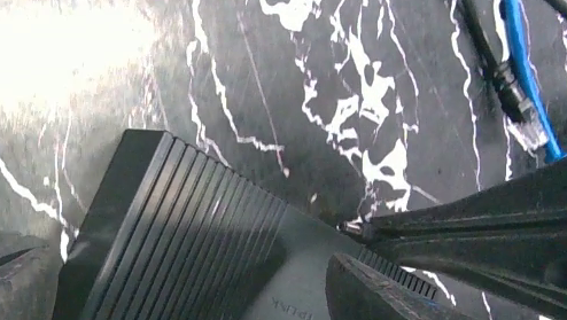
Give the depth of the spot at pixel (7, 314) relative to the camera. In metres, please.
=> Roughly 0.100 metres
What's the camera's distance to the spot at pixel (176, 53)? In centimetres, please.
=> Roughly 16.4 centimetres
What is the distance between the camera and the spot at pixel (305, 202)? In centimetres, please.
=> Roughly 20.1 centimetres
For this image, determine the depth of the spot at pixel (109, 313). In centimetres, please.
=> Roughly 12.8 centimetres
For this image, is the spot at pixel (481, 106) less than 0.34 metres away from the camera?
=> Yes
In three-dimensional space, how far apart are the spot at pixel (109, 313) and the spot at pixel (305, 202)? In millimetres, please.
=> Roughly 95 millimetres
